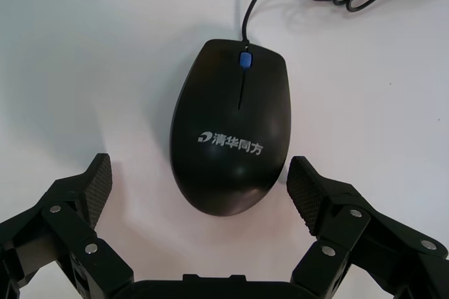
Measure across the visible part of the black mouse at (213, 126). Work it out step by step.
Actual span ≈ 6.1 cm
Endpoints: (172, 122), (289, 134)
Span in the image = √((289 − 172)² + (134 − 122)²) = 118 px
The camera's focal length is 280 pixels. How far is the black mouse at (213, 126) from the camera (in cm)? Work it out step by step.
Distance = focal length × actual span / span in the image = 280 × 6.1 / 118 = 14.5 cm
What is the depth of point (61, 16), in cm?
20.2
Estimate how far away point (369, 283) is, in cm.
15.5
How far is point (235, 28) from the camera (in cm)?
20.8
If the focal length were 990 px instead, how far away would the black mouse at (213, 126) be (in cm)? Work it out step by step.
Distance = focal length × actual span / span in the image = 990 × 6.1 / 118 = 51.2 cm
